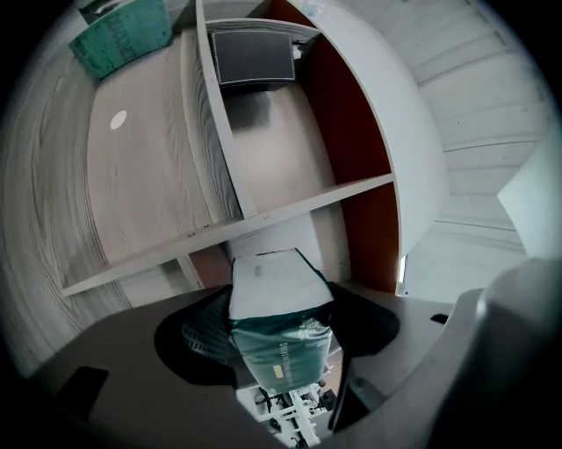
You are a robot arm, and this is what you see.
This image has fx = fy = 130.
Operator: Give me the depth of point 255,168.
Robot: Estimated at 22.6 centimeters.
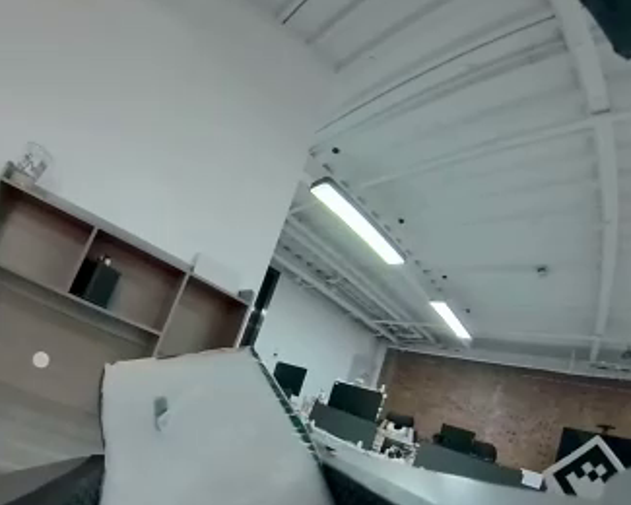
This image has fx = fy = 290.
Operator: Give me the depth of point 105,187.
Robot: Estimated at 78.6 centimeters.
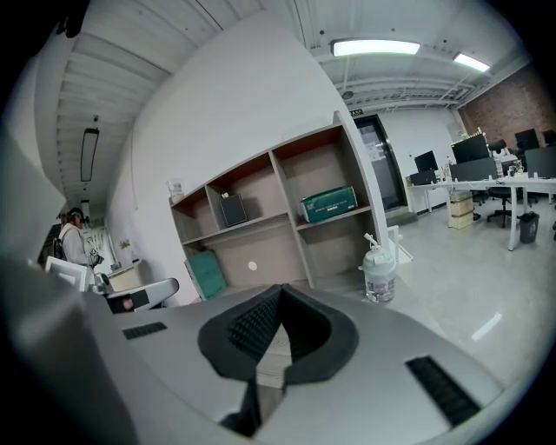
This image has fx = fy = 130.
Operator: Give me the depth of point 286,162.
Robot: Estimated at 51.3 centimeters.
